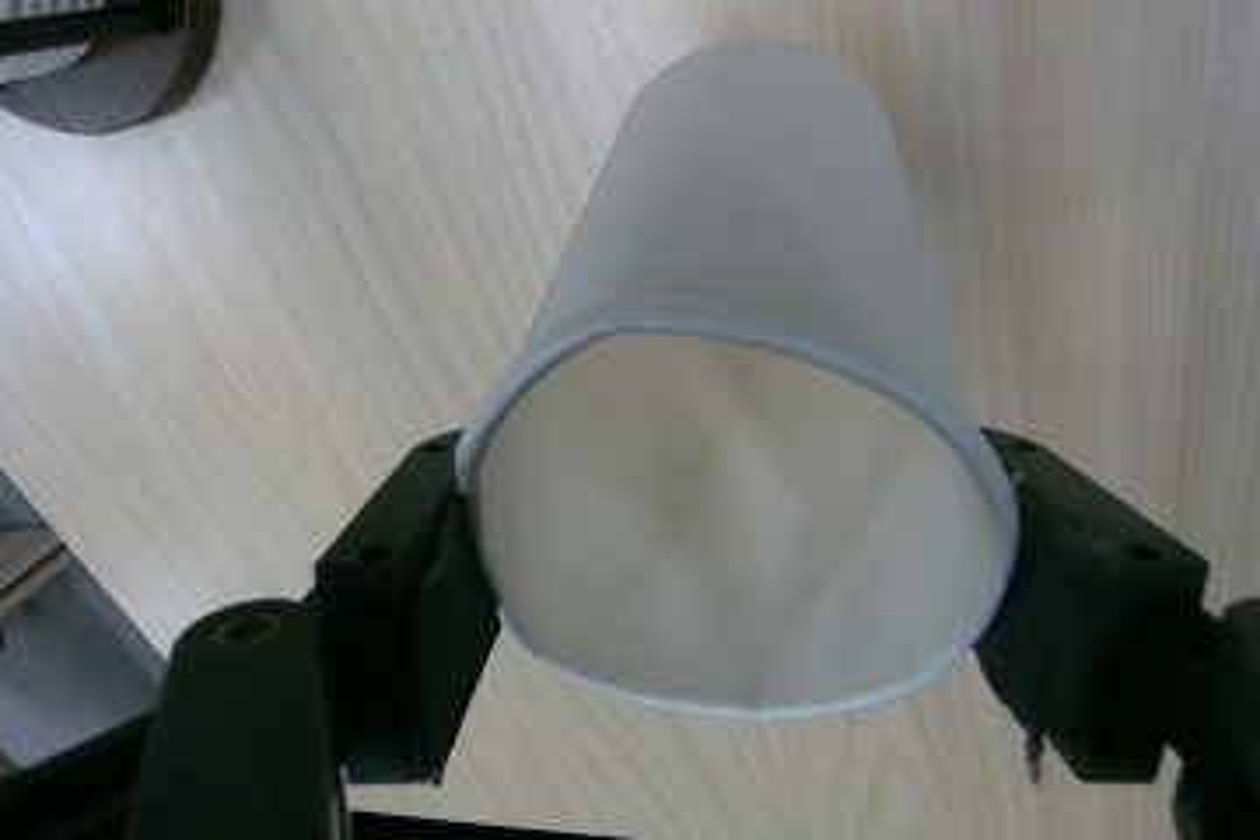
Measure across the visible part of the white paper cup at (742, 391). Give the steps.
Physical span ≈ 5.2 cm
Opposite edges: (461, 485), (943, 325)
Span in pixels = √((943 - 461)² + (485 - 325)²) = 508 px
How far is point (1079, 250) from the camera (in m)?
0.175
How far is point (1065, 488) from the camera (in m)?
0.079
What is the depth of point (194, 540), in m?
0.318
